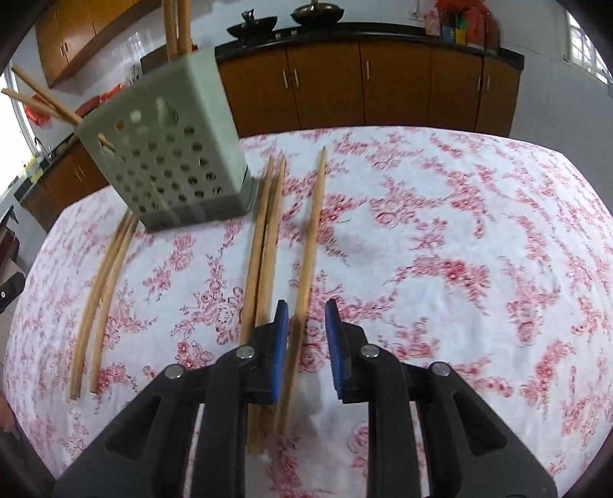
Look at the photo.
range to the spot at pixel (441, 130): 0.27 m
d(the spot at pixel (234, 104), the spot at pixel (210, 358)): 1.36 m
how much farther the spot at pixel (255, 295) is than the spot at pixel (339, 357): 0.07 m
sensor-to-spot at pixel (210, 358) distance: 0.13 m
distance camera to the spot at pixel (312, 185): 0.22 m
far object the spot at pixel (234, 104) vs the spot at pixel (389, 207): the spot at pixel (234, 104)
